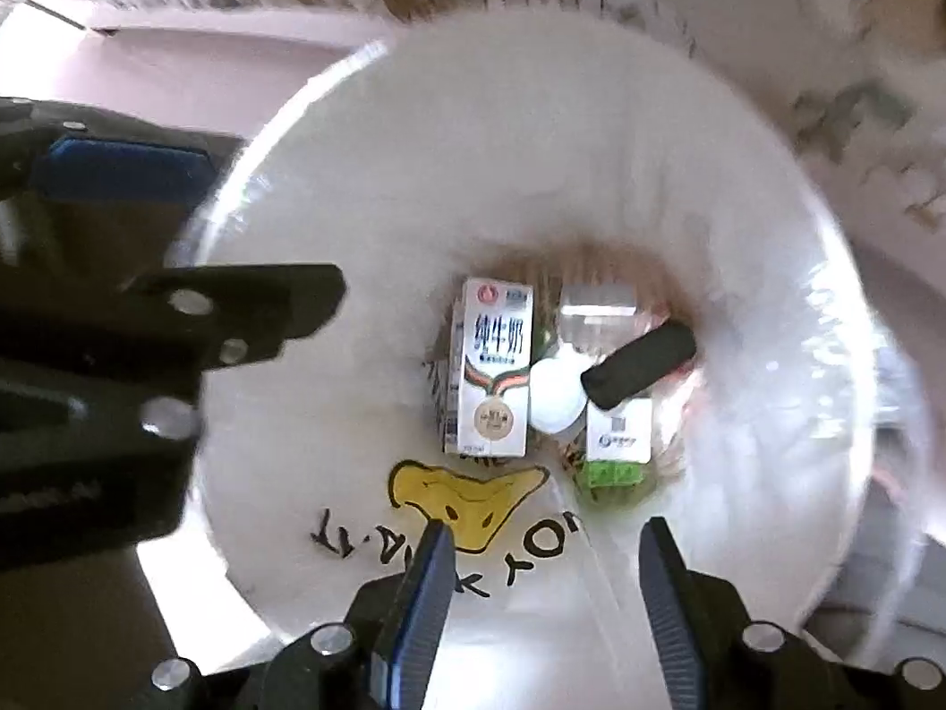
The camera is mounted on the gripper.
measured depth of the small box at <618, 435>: 0.380 metres
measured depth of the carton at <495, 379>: 0.374 metres
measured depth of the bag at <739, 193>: 0.170 metres
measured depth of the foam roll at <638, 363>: 0.374 metres
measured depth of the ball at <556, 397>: 0.384 metres
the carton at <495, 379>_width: 0.057 metres
